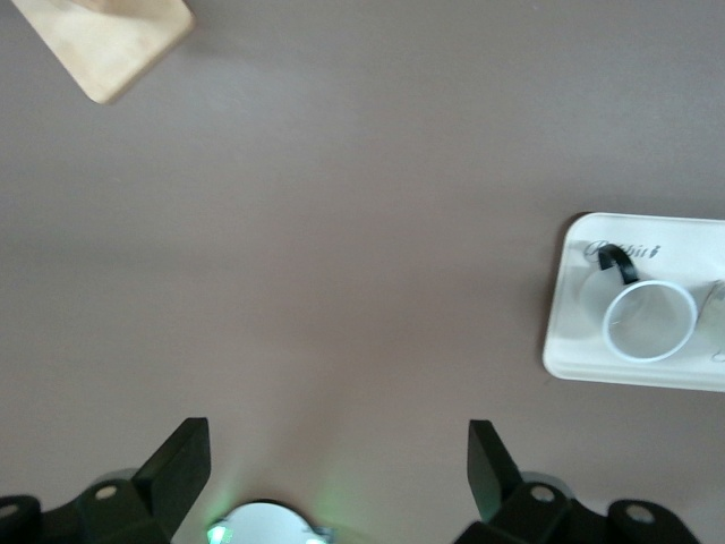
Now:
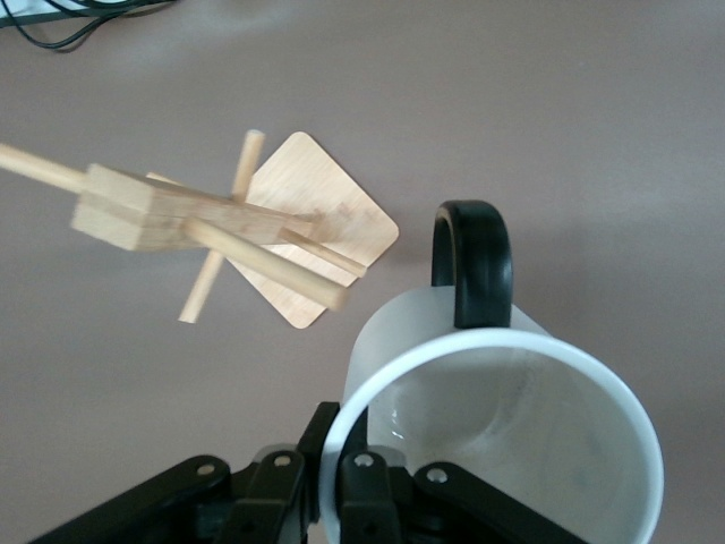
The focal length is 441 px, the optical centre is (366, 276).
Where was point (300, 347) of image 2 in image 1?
[101, 124]
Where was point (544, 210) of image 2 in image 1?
[333, 19]
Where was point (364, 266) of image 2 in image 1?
[157, 50]
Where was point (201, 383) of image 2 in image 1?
[11, 145]
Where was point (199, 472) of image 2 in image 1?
on the gripper
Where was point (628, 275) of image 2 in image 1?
[403, 101]
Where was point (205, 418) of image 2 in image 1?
[17, 179]
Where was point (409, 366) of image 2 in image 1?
moved
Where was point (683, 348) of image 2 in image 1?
[443, 180]
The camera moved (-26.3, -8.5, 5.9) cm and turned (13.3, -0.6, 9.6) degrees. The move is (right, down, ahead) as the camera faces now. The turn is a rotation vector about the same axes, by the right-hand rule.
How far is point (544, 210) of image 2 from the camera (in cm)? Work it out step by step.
Same point in image 1: (333, 19)
Lens distortion: small
Corrected for the turn = (333, 19) rotated by (-13.3, 0.6, -9.6) degrees = (310, 149)
Disparity in x = 310 - 544 = -234 px
Pixels from centre = 310 - 366 = -56 px
Depth = (focal length * move right - pixels from centre * move ahead) / disparity = (441 * (-26.3) - (-56) * 5.9) / (-234) = (-11598.3 - (-330.4)) / (-234) = -11267.9 / (-234) = 48.2 cm
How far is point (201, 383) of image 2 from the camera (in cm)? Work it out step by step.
Same point in image 1: (11, 145)
Lens distortion: small
Corrected for the turn = (11, 145) rotated by (-13.3, 0.6, -9.6) degrees = (19, 309)
Disparity in x = 19 - 201 = -182 px
Pixels from centre = 19 - 366 = -347 px
Depth = (focal length * move right - pixels from centre * move ahead) / disparity = (441 * (-26.3) - (-347) * 5.9) / (-182) = (-11598.3 - (-2047.3)) / (-182) = -9551 / (-182) = 52.5 cm
